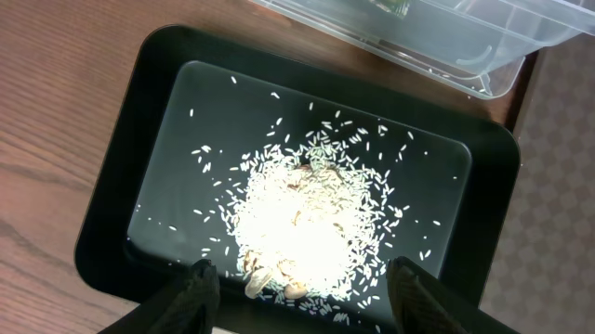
At what distance from the camera does point (485, 235) appear? Answer: 0.212 meters
Let me know the depth of point (8, 87). Answer: 0.240 meters
Along the viewing direction, how far away is point (216, 121)? Answer: 0.238 meters
Estimate, in the real 3D scene, the distance from point (185, 44) to point (216, 121). Answer: 0.059 meters
Compute the depth of point (363, 269) in camera coordinates. Answer: 0.238 meters
What depth would a depth sensor at the camera report for point (415, 184)? Answer: 0.240 meters
Please give distance of point (8, 87) from point (363, 269). Answer: 0.319 meters
What is the distance between point (485, 235) and point (29, 55), measured point to point? Answer: 0.378 meters
